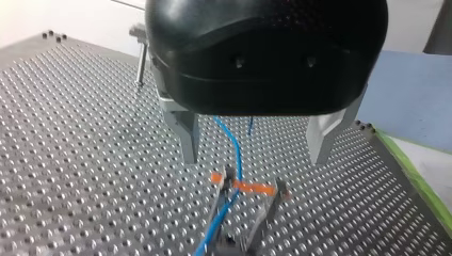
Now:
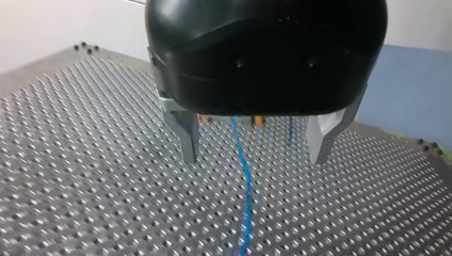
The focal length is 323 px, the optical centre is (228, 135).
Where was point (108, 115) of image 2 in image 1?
[89, 96]
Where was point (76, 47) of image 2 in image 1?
[44, 35]
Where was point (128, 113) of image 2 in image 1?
[107, 94]
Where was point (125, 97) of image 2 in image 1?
[101, 81]
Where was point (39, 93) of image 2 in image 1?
[20, 75]
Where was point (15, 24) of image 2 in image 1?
out of view
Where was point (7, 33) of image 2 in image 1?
out of view
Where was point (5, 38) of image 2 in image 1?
out of view
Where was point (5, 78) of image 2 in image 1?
out of view
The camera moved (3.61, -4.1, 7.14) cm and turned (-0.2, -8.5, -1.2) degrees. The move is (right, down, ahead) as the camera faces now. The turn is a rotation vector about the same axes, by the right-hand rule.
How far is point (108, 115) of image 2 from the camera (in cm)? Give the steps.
Same point in image 1: (89, 96)
Lens distortion: small
With the camera's turn undone = (89, 96) rotated by (0.2, 8.5, 1.2) degrees = (144, 95)
Shift in x = 144 − 108 = 36 px
Pixels from centre = 144 − 228 = -84 px
Depth = (focal length × move right − pixels from centre × move ahead) ÷ shift = (323 × 3.61 − (-84) × 7.14) ÷ 36 = (1166.03 − (-599.76)) ÷ 36 = 1765.79 ÷ 36 = 49.0 cm
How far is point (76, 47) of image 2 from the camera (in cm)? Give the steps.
Same point in image 1: (44, 35)
Lens distortion: small
With the camera's turn undone = (44, 35) rotated by (0.2, 8.5, 1.2) degrees = (105, 37)
Shift in x = 105 − 76 = 29 px
Pixels from centre = 105 − 228 = -123 px
Depth = (focal length × move right − pixels from centre × move ahead) ÷ shift = (323 × 3.61 − (-123) × 7.14) ÷ 29 = (1166.03 − (-878.22)) ÷ 29 = 2044.25 ÷ 29 = 70.5 cm
